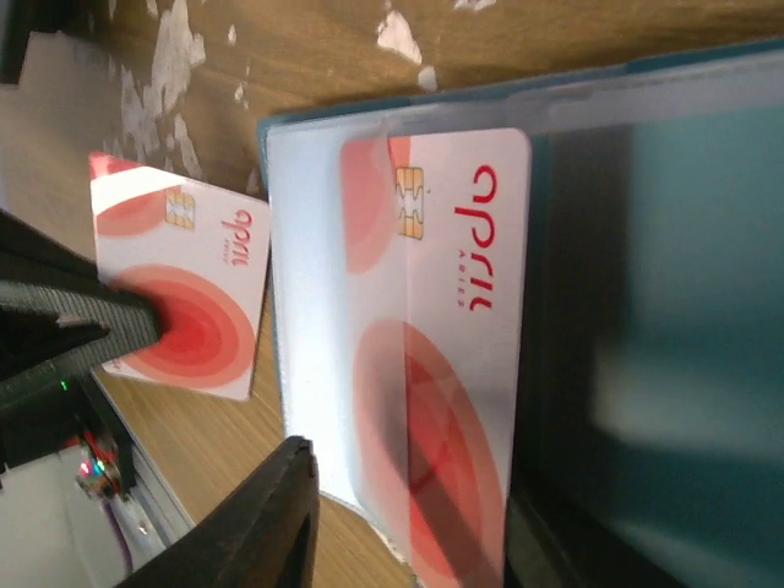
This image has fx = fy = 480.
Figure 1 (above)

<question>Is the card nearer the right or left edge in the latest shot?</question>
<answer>left</answer>
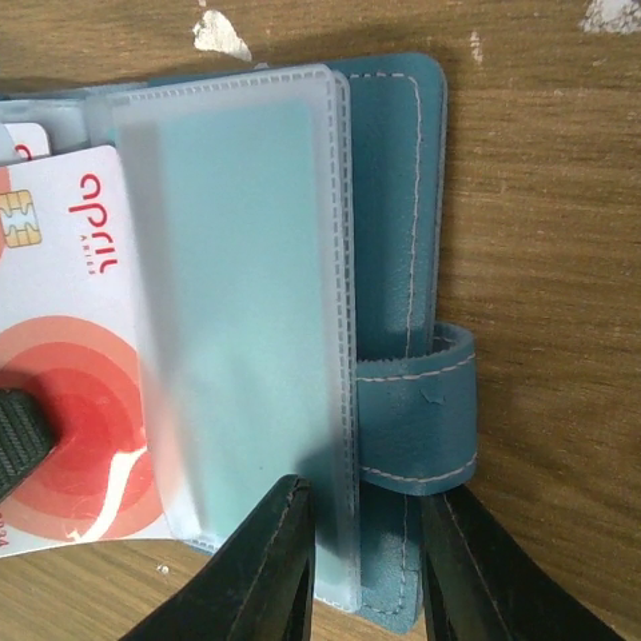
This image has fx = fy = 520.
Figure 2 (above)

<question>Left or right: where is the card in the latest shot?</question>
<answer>left</answer>
